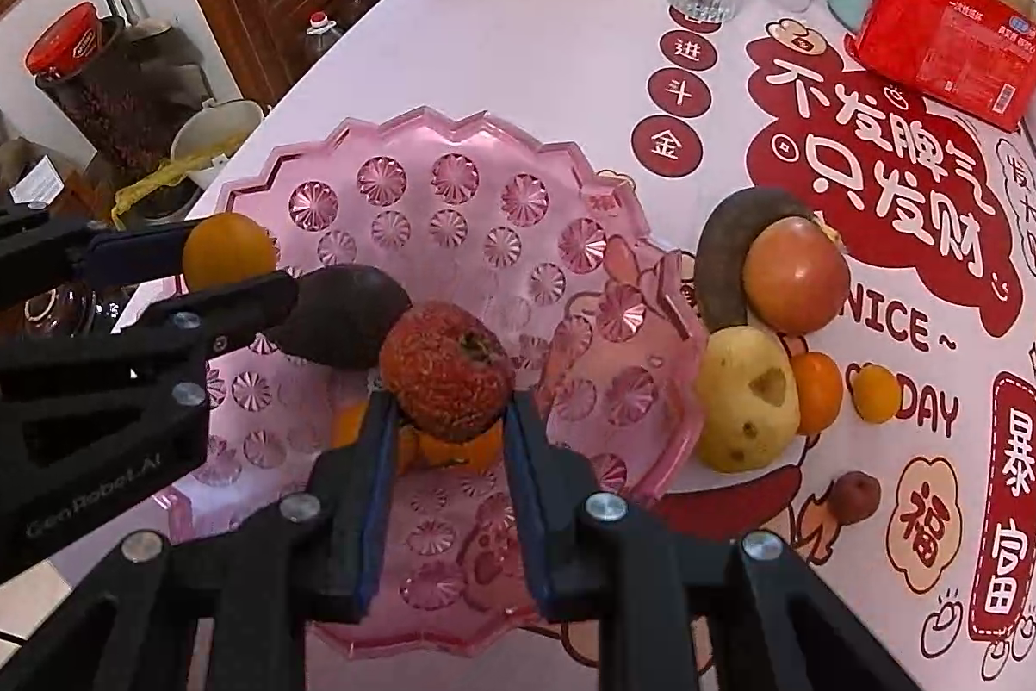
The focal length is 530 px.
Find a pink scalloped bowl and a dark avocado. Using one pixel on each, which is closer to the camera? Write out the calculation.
Pink scalloped bowl: at (493, 222), depth ≈ 30.2 cm
Dark avocado: at (344, 312), depth ≈ 25.9 cm
Comparison: 25.9 < 30.2
Closer to the camera: dark avocado
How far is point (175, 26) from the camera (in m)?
1.11
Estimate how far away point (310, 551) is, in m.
0.07
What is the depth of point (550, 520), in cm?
7.7
